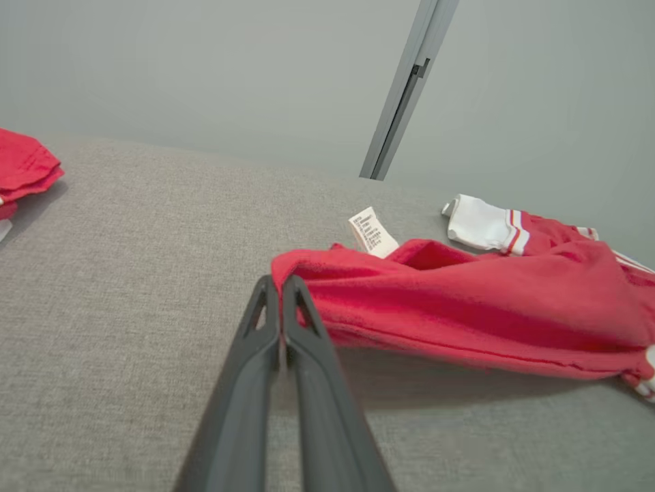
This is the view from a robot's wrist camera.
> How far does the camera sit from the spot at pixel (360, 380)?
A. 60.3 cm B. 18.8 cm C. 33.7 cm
B. 18.8 cm
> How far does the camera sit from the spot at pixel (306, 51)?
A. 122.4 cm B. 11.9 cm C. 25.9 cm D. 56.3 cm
D. 56.3 cm
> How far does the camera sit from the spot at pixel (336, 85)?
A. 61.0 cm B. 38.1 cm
A. 61.0 cm
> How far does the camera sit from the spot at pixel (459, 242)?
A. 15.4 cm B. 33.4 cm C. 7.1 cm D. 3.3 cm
B. 33.4 cm
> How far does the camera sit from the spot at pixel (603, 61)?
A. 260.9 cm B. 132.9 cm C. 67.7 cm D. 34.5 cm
C. 67.7 cm
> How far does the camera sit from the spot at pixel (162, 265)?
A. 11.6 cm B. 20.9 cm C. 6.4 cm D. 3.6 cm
B. 20.9 cm
